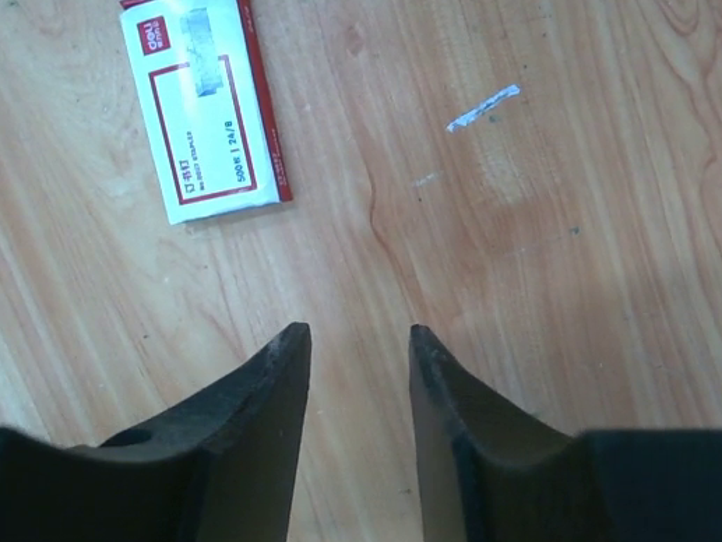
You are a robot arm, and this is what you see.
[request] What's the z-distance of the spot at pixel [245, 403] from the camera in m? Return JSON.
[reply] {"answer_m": 0.092}
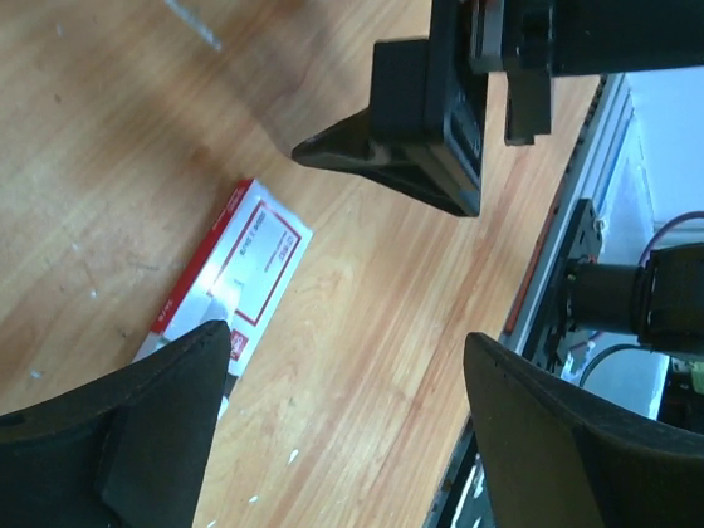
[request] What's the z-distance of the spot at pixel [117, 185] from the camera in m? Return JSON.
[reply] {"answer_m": 0.163}
